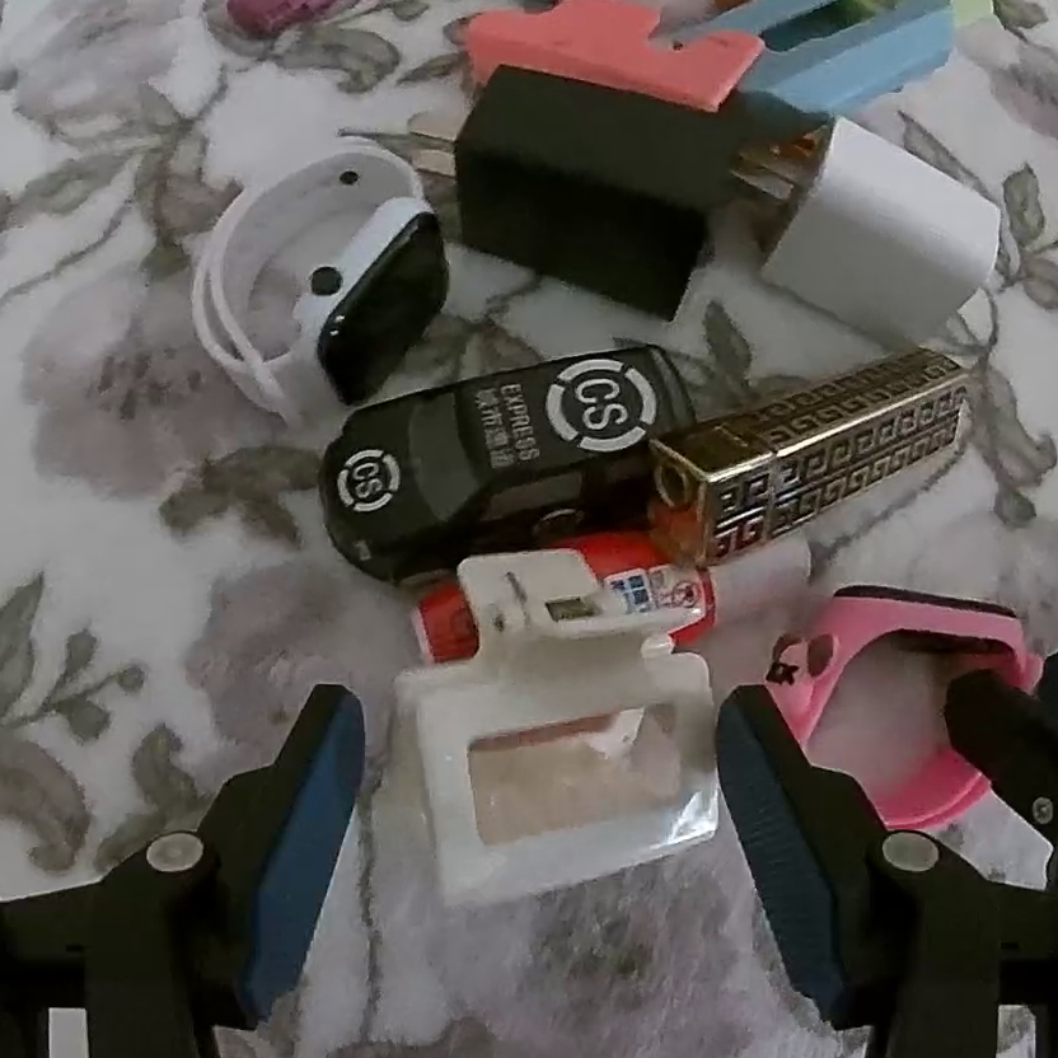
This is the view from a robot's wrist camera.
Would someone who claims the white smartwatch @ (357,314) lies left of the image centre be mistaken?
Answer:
No.
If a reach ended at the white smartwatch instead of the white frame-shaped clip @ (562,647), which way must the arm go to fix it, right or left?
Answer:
Right.
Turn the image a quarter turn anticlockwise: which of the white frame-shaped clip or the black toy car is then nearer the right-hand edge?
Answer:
The white frame-shaped clip.
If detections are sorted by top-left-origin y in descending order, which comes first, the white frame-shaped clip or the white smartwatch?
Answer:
The white frame-shaped clip.
